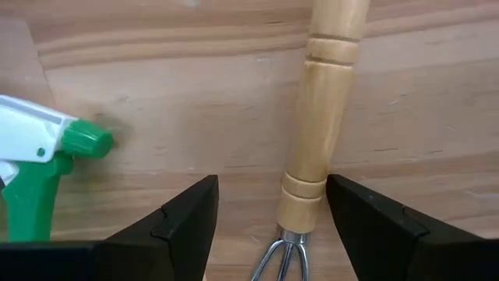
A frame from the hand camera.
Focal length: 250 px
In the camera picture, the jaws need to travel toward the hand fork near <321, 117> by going up.
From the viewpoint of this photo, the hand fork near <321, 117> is 9.2 centimetres away.
